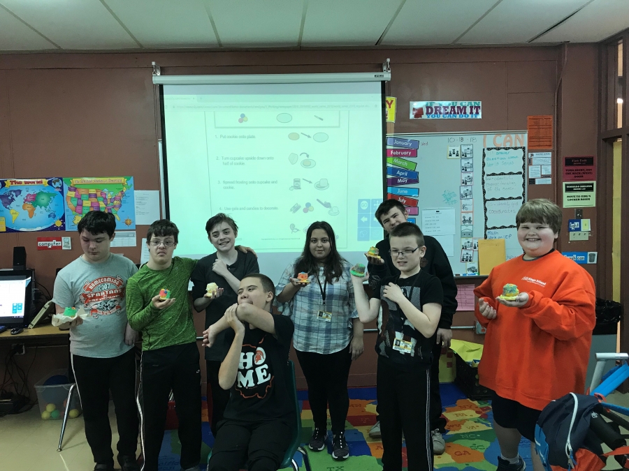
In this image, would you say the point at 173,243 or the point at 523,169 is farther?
the point at 523,169

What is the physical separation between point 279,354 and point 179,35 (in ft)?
8.76

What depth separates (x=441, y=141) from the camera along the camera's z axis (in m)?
3.47

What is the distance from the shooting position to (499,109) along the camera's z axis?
3.49 m

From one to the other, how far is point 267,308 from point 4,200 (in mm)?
2942

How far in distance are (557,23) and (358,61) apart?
160cm

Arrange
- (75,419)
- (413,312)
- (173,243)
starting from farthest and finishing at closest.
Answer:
(75,419)
(173,243)
(413,312)

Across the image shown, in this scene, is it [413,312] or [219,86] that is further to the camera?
[219,86]

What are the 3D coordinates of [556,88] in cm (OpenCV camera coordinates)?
(222, -135, 349)

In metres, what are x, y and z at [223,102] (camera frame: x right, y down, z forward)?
(-0.78, -1.15, 3.29)

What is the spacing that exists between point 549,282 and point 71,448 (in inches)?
128

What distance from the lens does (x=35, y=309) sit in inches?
129

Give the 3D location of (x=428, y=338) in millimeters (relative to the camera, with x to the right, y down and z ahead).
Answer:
(541, 487, 1803)

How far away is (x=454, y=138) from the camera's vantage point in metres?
3.47

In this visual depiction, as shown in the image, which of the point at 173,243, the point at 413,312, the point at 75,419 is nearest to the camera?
the point at 413,312

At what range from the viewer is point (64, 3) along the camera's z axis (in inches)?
101

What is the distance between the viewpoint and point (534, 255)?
180cm

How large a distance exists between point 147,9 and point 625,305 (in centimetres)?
458

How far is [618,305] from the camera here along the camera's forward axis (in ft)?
10.9

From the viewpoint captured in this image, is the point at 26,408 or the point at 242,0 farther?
the point at 26,408

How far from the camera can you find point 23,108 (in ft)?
10.9

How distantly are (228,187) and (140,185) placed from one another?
81 cm

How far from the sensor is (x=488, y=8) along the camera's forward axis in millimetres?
2791
